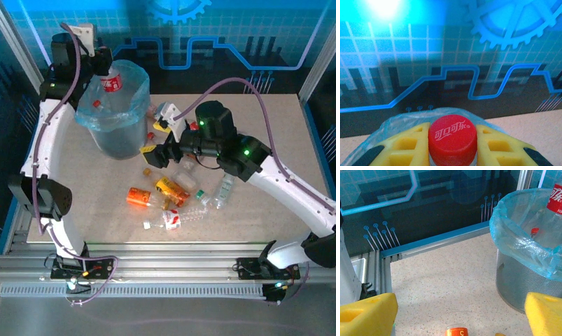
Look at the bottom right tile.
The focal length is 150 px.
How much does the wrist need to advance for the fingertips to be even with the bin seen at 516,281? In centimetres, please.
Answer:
23.1
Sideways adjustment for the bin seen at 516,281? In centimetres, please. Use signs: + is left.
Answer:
-14.2
